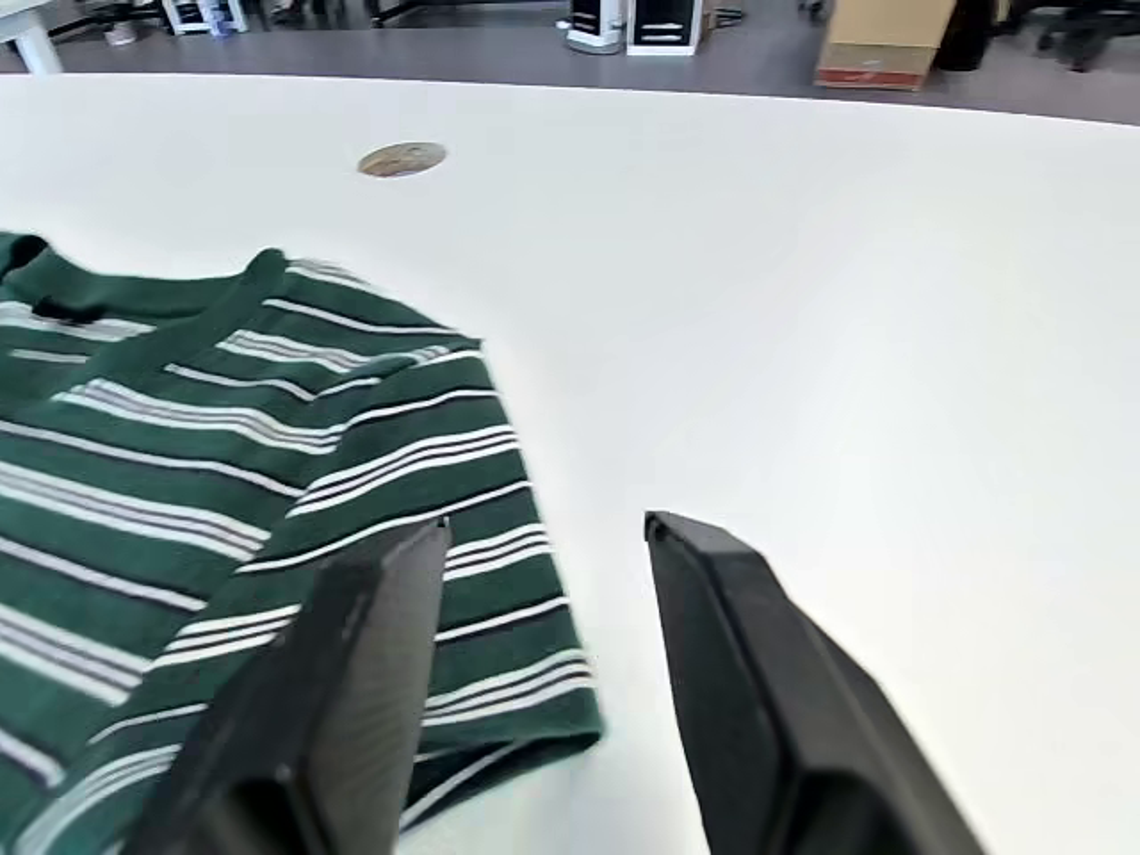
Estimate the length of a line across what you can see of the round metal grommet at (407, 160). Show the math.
Actual span ~ 5.2 cm
Edge pixels: (360, 160), (442, 160)
Apparent span = 442 - 360 = 82 px
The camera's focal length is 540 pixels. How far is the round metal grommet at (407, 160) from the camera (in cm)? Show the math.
Distance from the camera = focal length * actual span / apparent span = 540 * 5.2 / 82 = 34.2 cm
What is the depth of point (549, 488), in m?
0.173
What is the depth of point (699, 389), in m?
0.199
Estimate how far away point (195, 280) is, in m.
0.253
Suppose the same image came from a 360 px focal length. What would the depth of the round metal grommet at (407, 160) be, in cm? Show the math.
Distance from the camera = focal length * actual span / apparent span = 360 * 5.2 / 82 = 22.8 cm
